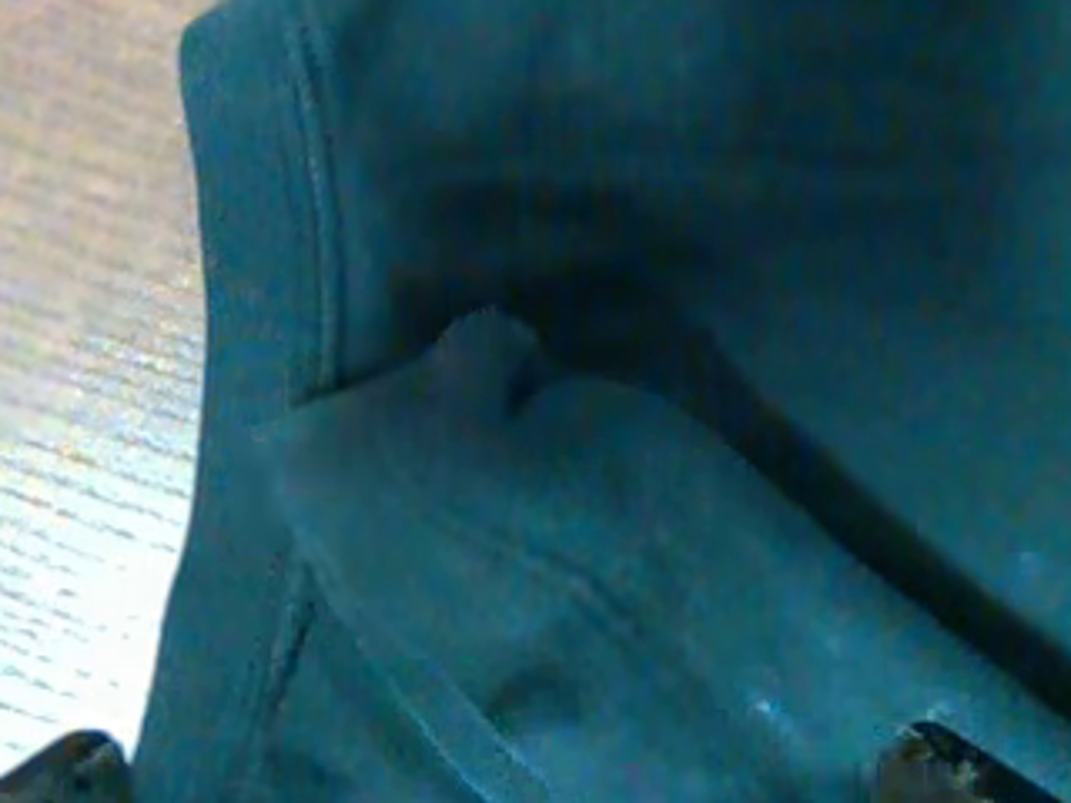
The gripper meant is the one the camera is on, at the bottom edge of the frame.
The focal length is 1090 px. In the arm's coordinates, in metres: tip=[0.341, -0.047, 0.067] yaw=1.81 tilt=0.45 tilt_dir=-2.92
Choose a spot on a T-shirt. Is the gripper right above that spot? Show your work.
T-shirt: pixel (888, 182)
Where the gripper would land: (496, 629)
Offset right in the picture: about 0.059 m
Offset up in the picture: about 0.069 m
Picture right, in the arm's axes = (cos(yaw), sin(yaw)) = (cos(1.81), sin(1.81)) = (-0.237, 0.972)
Picture up, in the arm's axes = (-sin(yaw), cos(yaw)) = (-0.972, -0.237)
Move = offset right * picture right + offset up * picture up = 0.059 * (-0.237, 0.972) + 0.069 * (-0.972, -0.237) = (-0.081, 0.041) m
New position = tip + move = (0.341, -0.047) + (-0.081, 0.041) = (0.260, -0.006) m
Length of the move = sqrt((-0.081)^2 + 0.041^2) = 0.091 m
Lined up (within 0.02 m)? 0.091 >= 0.02, so no
